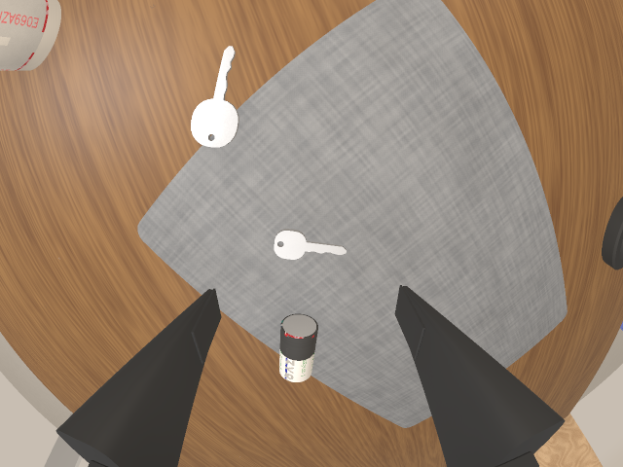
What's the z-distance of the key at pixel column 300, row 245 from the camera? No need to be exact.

7 in.

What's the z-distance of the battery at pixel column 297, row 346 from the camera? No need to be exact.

7 in.

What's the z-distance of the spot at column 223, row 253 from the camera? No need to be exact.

7 in.

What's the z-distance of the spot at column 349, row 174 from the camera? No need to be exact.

6 in.

